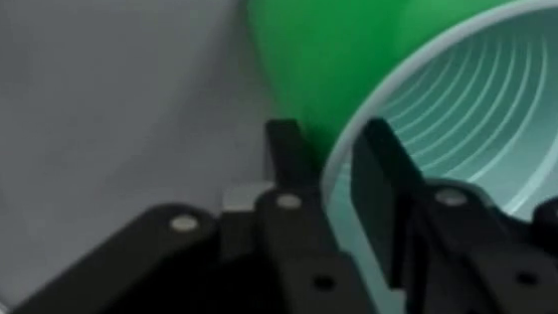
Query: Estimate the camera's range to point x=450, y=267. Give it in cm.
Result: That's 11.2cm.
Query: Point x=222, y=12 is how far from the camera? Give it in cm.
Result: Maybe 26.3cm.
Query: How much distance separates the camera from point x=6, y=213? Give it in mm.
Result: I'd estimate 300mm.
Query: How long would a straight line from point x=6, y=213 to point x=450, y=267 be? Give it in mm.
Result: Around 234mm, point to point.
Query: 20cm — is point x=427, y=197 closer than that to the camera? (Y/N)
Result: Y
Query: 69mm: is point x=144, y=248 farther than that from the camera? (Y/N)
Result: Y
